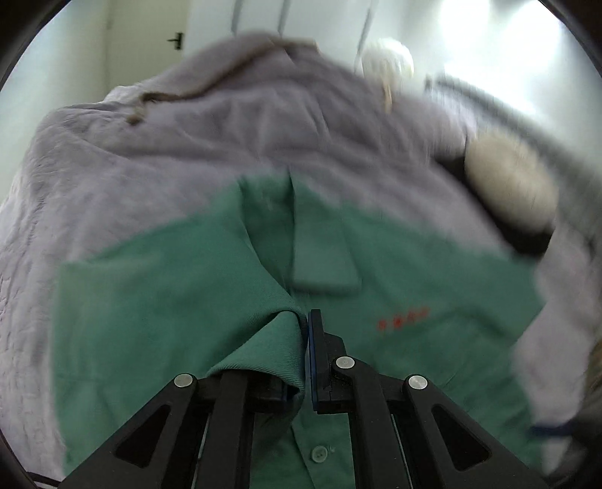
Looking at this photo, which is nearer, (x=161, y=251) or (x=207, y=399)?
(x=207, y=399)

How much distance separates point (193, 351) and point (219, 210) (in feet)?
0.551

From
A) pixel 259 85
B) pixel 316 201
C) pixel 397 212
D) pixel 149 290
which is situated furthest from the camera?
pixel 259 85

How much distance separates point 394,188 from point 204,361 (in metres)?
0.424

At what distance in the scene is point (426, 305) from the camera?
25.6 centimetres

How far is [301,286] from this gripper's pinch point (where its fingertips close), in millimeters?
112

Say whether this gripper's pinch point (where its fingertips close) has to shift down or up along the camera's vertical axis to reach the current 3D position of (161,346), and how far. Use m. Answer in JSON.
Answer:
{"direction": "down", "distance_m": 0.035}

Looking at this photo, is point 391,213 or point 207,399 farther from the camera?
point 391,213

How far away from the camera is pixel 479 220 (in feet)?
1.555

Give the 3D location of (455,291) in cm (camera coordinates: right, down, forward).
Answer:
(22.0, 5.0, 27.8)

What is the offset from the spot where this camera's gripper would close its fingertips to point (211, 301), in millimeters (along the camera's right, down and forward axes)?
(-74, 2, 50)

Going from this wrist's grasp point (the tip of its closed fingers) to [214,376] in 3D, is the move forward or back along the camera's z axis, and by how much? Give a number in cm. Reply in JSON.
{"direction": "back", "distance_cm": 5.9}

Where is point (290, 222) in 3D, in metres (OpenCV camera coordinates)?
(-0.014, -0.043, 0.298)

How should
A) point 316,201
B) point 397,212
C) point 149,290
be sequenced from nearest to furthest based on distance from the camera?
point 149,290, point 316,201, point 397,212

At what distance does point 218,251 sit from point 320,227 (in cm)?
13.6

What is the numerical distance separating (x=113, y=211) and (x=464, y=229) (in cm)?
65.8

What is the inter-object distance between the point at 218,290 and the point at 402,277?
21.7 cm

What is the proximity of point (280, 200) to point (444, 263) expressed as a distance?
26.1 cm

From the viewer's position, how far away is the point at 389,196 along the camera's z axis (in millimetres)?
401

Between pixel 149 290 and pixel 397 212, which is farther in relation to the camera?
pixel 397 212

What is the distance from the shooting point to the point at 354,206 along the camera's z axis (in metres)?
0.353

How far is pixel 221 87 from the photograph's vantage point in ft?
1.576

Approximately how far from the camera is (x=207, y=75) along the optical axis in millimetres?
483

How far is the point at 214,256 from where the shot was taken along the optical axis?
0.204m

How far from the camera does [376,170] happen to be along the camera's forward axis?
1.409 feet

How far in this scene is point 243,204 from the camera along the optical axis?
28.1cm

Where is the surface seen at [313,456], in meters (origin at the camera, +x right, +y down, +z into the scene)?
(0.010, 0.163, 0.138)
